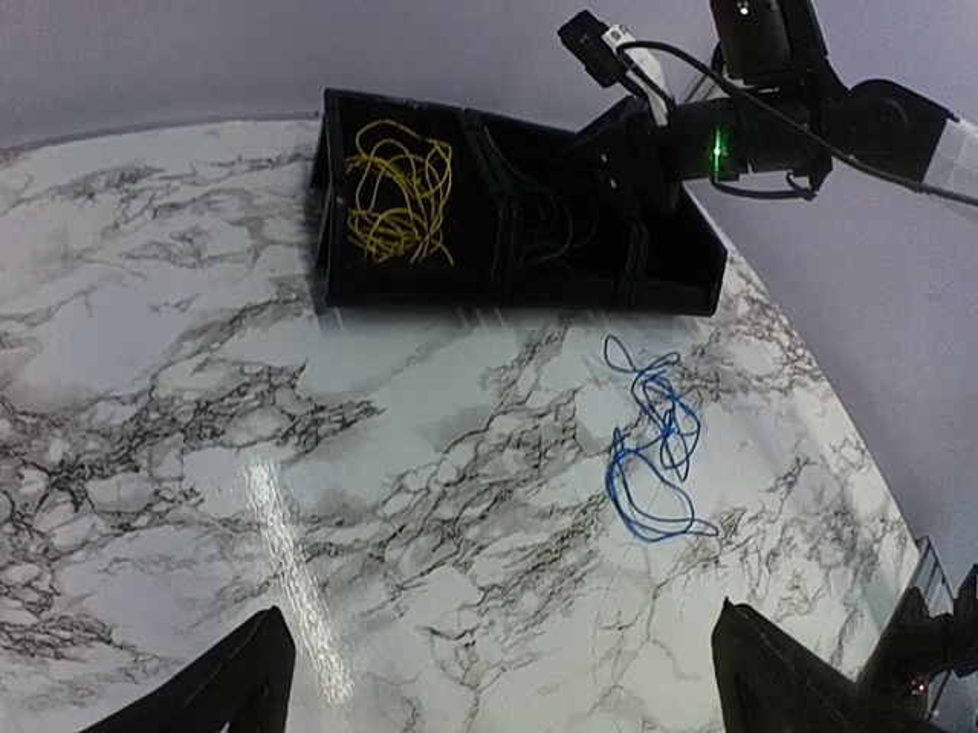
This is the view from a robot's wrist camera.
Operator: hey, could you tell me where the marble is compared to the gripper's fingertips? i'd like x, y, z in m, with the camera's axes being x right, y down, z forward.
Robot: (-0.154, -0.012, 0.166)
